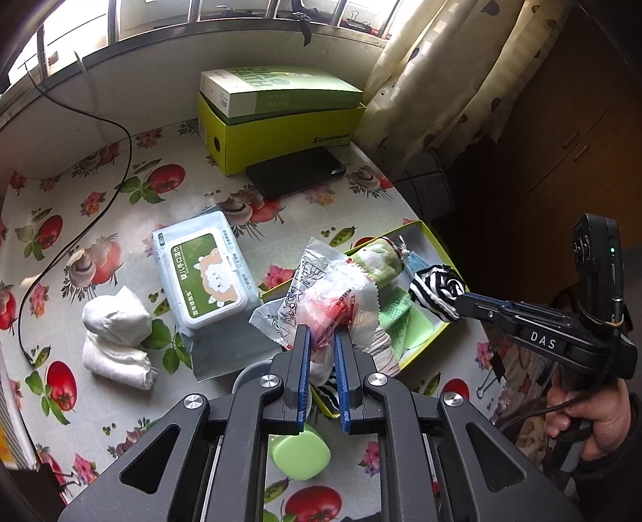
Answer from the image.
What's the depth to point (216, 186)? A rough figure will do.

~34cm.

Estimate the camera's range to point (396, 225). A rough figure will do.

~40cm.

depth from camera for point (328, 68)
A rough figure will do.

~41cm.

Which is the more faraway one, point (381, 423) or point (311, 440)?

Point (311, 440).

